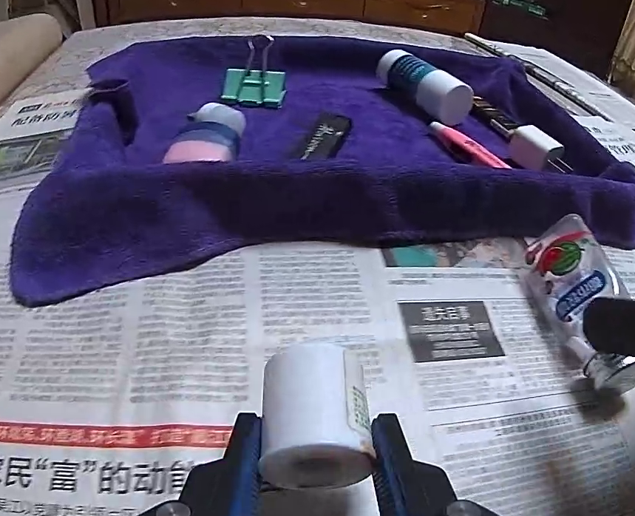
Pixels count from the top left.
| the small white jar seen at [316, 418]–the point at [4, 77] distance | 42.5 centimetres. |
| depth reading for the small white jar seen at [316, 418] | 10.0 centimetres. |
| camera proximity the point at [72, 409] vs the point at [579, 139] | The point at [72, 409]. |
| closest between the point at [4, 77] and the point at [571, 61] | The point at [4, 77]. |
